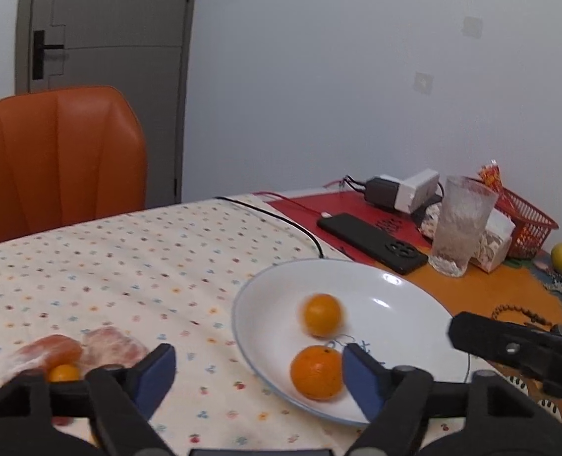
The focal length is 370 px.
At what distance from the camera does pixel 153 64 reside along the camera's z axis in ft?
5.51

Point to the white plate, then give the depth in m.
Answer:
(404,299), 0.357 m

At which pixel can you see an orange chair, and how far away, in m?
[57,160], 0.827 m

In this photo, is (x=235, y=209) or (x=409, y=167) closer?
(x=235, y=209)

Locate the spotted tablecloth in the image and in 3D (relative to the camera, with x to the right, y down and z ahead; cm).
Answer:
(67, 269), at (-24.1, 4.3, 36.6)

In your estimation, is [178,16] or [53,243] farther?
[178,16]

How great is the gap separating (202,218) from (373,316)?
0.948ft

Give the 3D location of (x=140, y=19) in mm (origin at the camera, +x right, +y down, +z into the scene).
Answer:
(-668, -1053, 1522)

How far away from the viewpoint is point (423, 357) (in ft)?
0.99

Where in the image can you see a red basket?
[528, 222]

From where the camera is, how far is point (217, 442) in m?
0.22

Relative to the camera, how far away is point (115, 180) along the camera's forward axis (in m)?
0.86

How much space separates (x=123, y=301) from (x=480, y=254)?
492mm

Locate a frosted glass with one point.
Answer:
[461,227]

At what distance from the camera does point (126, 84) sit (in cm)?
163.3

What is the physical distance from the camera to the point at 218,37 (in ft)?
4.98

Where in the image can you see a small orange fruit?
(63,373)

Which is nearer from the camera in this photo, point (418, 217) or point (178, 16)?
point (418, 217)

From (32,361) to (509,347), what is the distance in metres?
0.30

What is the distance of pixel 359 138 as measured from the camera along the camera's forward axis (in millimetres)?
1044

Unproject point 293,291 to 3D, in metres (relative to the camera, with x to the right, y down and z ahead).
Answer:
(0.012, 0.062, 0.355)

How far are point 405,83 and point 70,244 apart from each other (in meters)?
0.85

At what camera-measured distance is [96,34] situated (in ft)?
4.66
